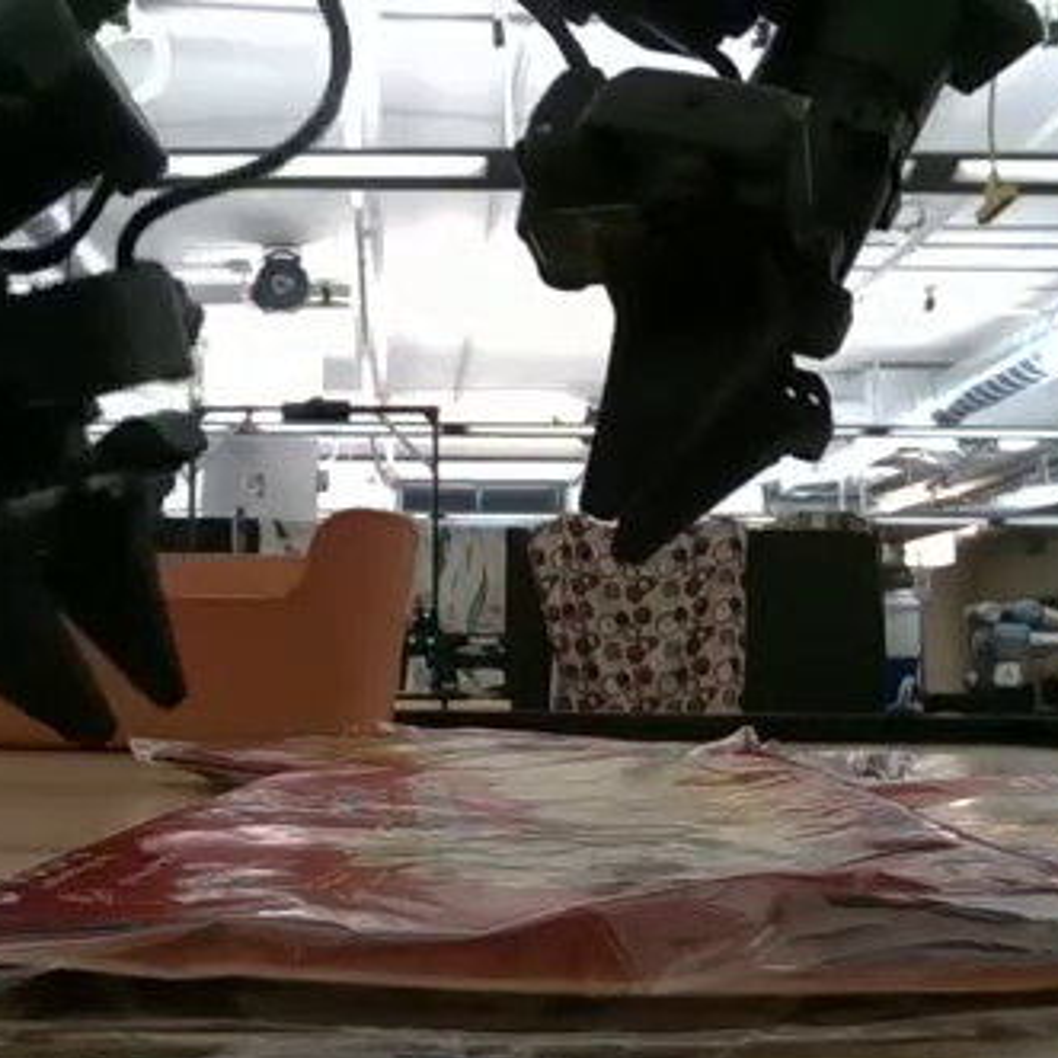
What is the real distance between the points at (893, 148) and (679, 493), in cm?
11.9
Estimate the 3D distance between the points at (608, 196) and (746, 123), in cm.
5.4
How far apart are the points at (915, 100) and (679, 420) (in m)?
0.130
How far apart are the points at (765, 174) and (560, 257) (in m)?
0.134
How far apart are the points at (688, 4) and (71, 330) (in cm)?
21.6
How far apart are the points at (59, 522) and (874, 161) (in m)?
0.285
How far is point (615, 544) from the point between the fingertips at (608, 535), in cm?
2.0
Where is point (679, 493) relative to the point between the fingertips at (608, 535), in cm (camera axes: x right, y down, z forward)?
2.7, -1.4, 1.8
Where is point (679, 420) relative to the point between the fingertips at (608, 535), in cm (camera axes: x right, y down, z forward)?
1.3, -3.1, -3.3
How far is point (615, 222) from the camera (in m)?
0.345
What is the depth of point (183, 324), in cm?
31.5
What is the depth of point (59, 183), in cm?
32.2
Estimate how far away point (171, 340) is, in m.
0.307
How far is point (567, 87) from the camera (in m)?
0.333
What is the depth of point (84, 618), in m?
0.363
